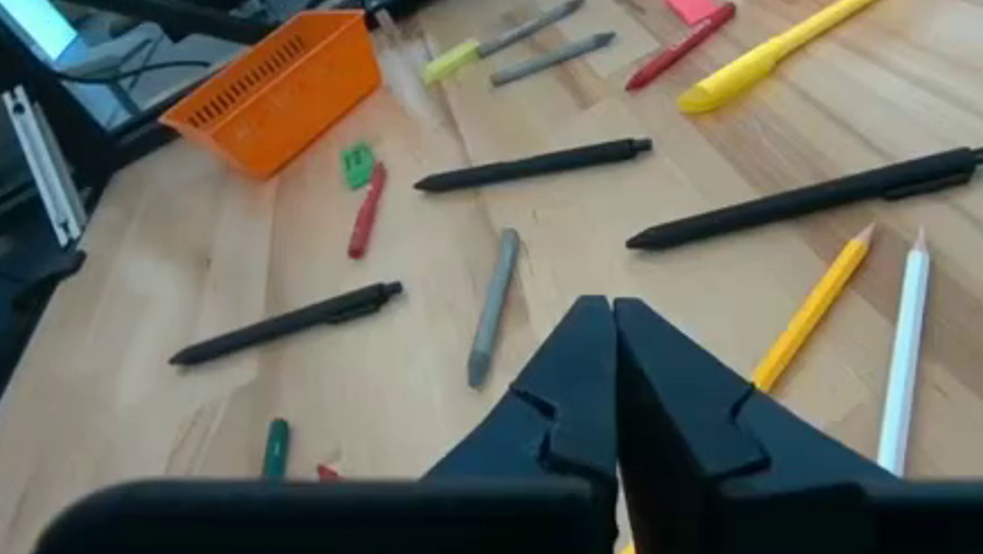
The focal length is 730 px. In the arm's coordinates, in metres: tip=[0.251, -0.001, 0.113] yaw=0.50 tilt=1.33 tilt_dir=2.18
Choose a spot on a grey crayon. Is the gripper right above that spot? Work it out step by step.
Grey crayon: at (491, 307)
Spot straight below the gripper: below the image
Error right in the image ≈ -0.091 m
Error up in the image ≈ 0.155 m
Image right, in the arm's axes = (cos(yaw), sin(yaw)) = (cos(0.50), sin(0.50)) = (0.878, 0.479)
Image up, in the arm's axes = (-sin(yaw), cos(yaw)) = (-0.479, 0.878)
Move = error right × image right + error up × image up = -0.091 × (0.878, 0.479) + 0.155 × (-0.479, 0.878) = (-0.154, 0.093) m
Goal = tip + move = (0.251, -0.001) + (-0.154, 0.093) = (0.097, 0.092) m
Length of the move = √((-0.154)² + 0.093²) = 0.180 m
Lined up (within 0.02 m)? 0.180 ≥ 0.02, so no
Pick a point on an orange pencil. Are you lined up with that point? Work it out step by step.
Orange pencil: at (806, 309)
Spot straight below the gripper: below the image
Error right in the image ≈ 0.032 m
Error up in the image ≈ 0.104 m
Image right, in the arm's axes = (cos(yaw), sin(yaw)) = (cos(0.50), sin(0.50)) = (0.878, 0.479)
Image up, in the arm's axes = (-sin(yaw), cos(yaw)) = (-0.479, 0.878)
Move = error right × image right + error up × image up = 0.032 × (0.878, 0.479) + 0.104 × (-0.479, 0.878) = (-0.022, 0.107) m
Goal = tip + move = (0.251, -0.001) + (-0.022, 0.107) = (0.229, 0.106) m
Length of the move = √((-0.022)² + 0.107²) = 0.109 m
Lined up (within 0.02 m)? 0.109 ≥ 0.02, so no
